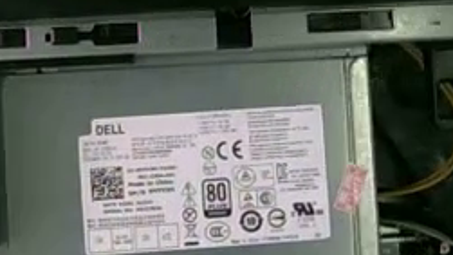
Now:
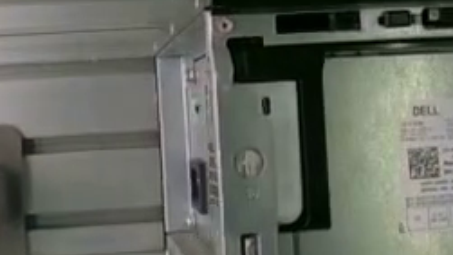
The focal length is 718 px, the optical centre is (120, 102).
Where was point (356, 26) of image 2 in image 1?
[21, 43]
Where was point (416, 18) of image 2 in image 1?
[85, 36]
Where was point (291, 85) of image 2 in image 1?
out of view
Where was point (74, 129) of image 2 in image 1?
out of view
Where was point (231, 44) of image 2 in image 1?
out of view
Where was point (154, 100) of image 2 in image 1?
out of view
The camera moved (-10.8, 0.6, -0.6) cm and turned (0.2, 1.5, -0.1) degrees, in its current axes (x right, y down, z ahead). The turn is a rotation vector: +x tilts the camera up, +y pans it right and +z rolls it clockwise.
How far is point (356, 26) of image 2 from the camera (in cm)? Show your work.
Same point in image 1: (21, 43)
Lens distortion: small
Without the rotation = (21, 43) rotated by (-0.2, -1.5, 0.1) degrees = (2, 45)
Shift in x = 2 − 356 = -354 px
Pixels from centre = 2 − 120 = -118 px
Depth = (focal length × move right − pixels from centre × move ahead) / shift = (718 × (-10.8) − (-118) × (-0.6)) / (-354) = (-7754.4 − 70.8) / (-354) = -7825.2 / (-354) = 22.1 cm
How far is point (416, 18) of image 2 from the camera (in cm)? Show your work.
Same point in image 1: (85, 36)
Lens distortion: small
Without the rotation = (85, 36) rotated by (-0.2, -1.5, 0.1) degrees = (66, 38)
Shift in x = 66 − 416 = -350 px
Pixels from centre = 66 − 120 = -54 px
Depth = (focal length × move right − pixels from centre × move ahead) / shift = (718 × (-10.8) − (-54) × (-0.6)) / (-350) = (-7754.4 − 32.4) / (-350) = -7786.8 / (-350) = 22.2 cm
